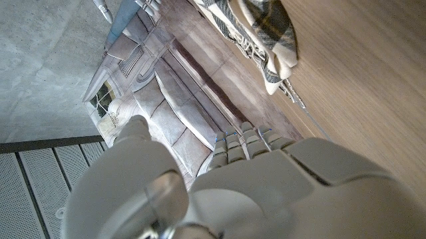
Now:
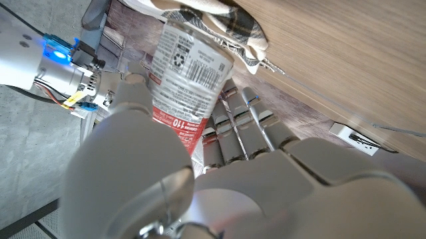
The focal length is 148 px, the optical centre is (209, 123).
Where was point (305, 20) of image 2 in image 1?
[359, 32]
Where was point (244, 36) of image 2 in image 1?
[272, 38]
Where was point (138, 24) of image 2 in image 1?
[178, 9]
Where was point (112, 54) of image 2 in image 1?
[144, 27]
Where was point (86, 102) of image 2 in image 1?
moved
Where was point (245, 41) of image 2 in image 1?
[271, 46]
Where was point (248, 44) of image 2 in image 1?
[273, 50]
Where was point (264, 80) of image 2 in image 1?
[280, 110]
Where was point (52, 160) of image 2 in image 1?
[53, 102]
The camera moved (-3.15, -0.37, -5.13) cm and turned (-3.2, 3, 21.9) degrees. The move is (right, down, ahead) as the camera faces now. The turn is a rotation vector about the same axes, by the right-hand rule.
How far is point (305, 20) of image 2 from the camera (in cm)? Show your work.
In image 1: (359, 32)
Lens distortion: small, but non-square pixels can throw off triangulation
Depth ≈ 17.1 cm
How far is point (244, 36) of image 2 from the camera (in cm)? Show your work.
In image 1: (272, 38)
Lens distortion: small, but non-square pixels can throw off triangulation
Depth ≈ 24.6 cm
